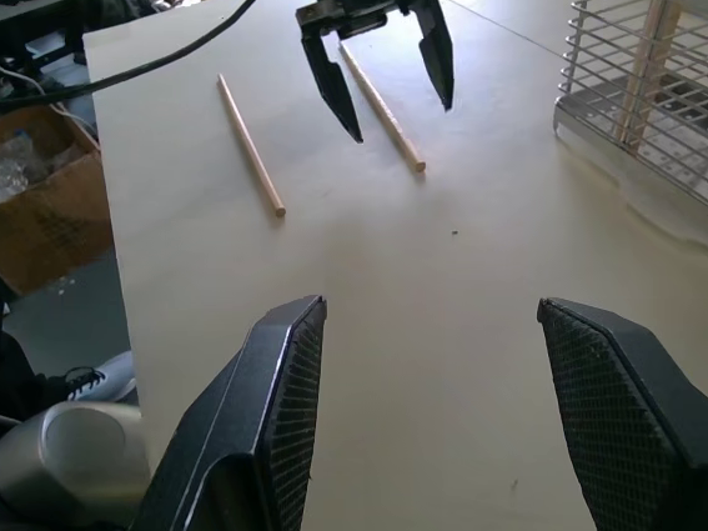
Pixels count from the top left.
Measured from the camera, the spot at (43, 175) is 1230 mm away.
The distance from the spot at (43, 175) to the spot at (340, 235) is 1215 mm.
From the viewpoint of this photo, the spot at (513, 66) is 434 mm away.
